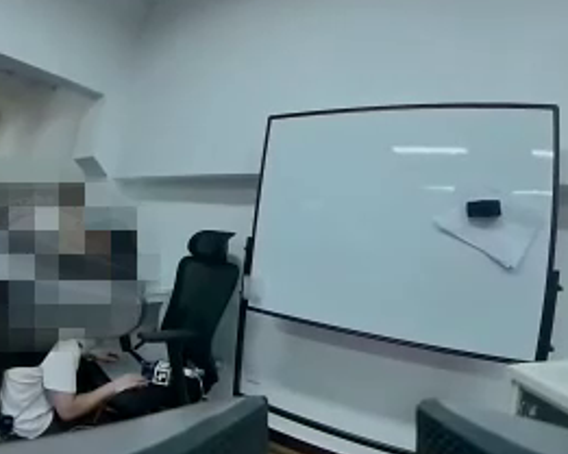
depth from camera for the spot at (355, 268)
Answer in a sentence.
In this image, the depth of the spot at (355, 268) is roughly 47.9in.

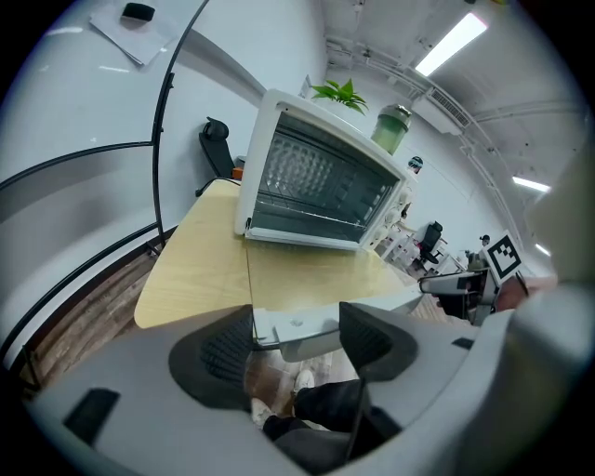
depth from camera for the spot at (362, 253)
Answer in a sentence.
In this image, the depth of the spot at (362, 253) is roughly 17.0in.

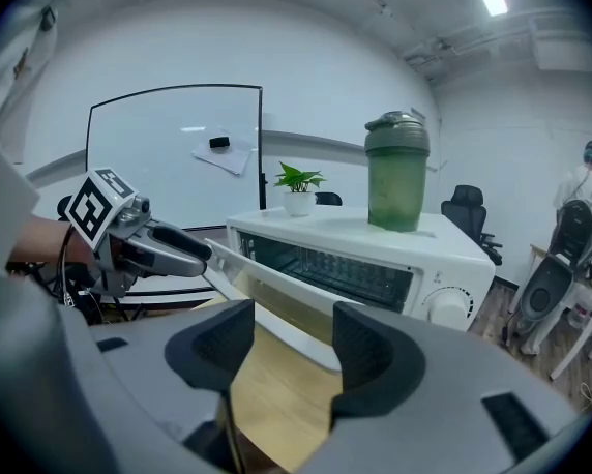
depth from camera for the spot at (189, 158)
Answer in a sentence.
In this image, the depth of the spot at (189, 158) is roughly 28.6in.

